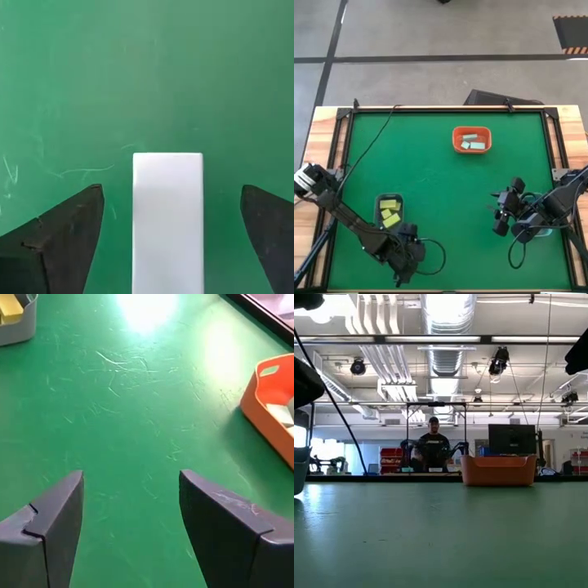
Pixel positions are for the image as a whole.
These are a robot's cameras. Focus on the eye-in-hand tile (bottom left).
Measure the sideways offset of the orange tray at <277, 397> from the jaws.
21.1 cm to the right.

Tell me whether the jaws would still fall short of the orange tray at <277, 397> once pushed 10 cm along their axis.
Yes.

